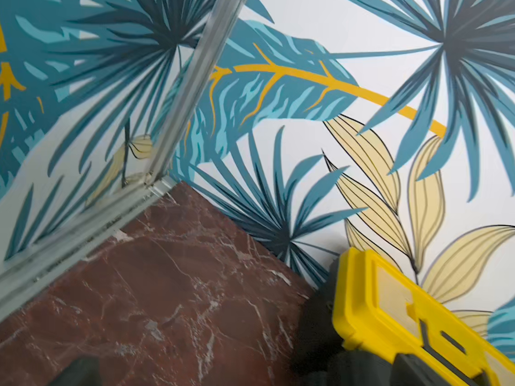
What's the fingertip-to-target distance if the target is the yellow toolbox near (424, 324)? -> Around 17.7 inches
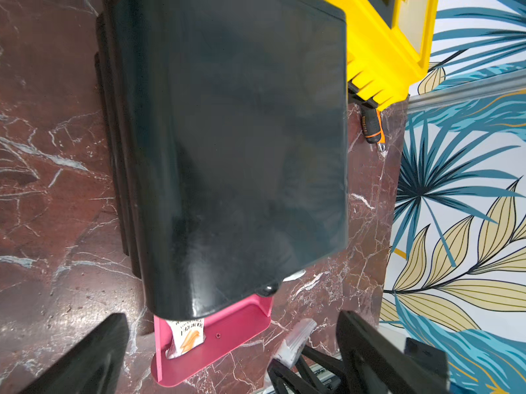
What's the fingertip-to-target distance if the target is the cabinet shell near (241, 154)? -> Around 3.4 inches
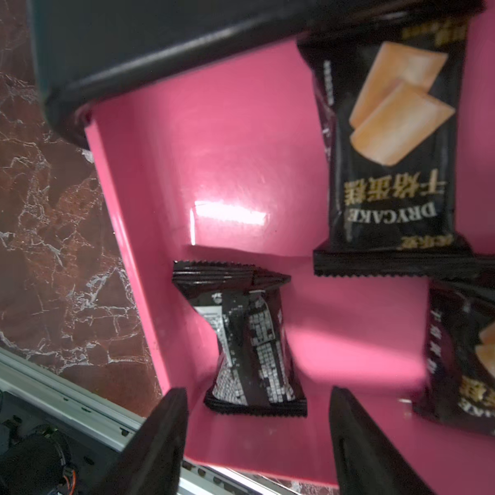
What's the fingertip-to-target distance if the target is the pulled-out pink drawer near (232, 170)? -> Around 3.3 inches
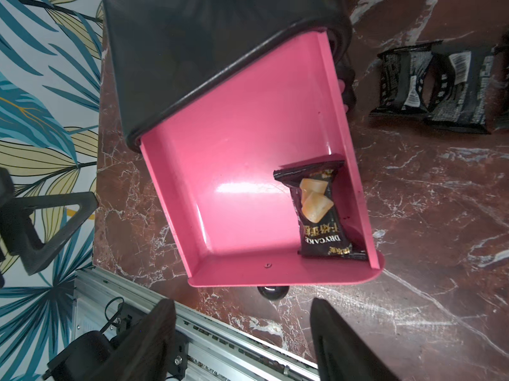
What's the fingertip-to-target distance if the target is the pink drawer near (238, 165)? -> Around 5.0 inches
